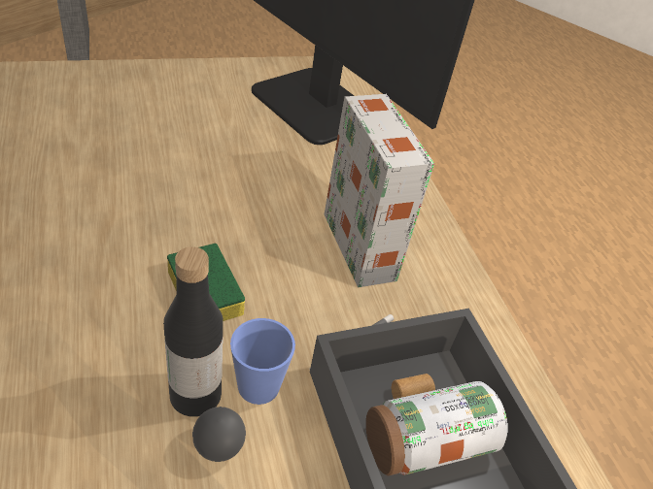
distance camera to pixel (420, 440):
645 mm
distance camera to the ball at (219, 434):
641 mm
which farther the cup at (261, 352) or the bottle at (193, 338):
The cup
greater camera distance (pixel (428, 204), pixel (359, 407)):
Pixel (428, 204)
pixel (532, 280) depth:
2104 mm
